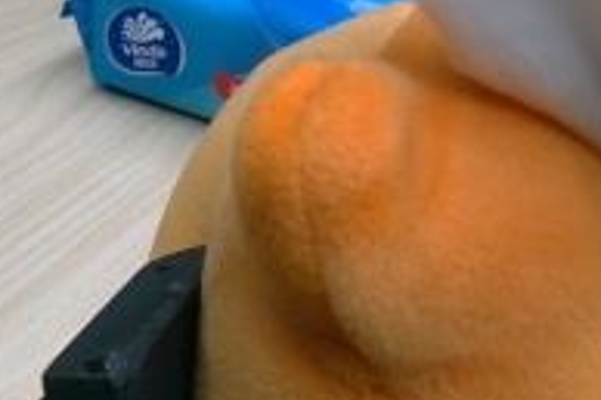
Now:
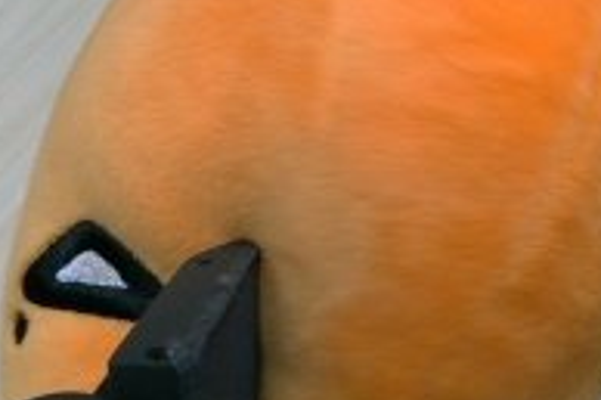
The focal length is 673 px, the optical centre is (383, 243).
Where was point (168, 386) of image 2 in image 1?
on the gripper
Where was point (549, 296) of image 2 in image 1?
moved
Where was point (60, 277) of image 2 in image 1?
out of view
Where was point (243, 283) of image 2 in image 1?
on the gripper
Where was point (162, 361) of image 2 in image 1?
on the gripper
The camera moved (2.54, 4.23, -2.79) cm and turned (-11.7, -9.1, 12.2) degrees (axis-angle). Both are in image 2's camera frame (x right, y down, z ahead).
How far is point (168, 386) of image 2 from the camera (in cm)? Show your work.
Same point in image 1: it moves with the camera, so can't triangulate
Depth ≈ 6.1 cm
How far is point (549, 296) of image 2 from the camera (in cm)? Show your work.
Same point in image 1: it moved, so can't triangulate
Depth ≈ 8.1 cm
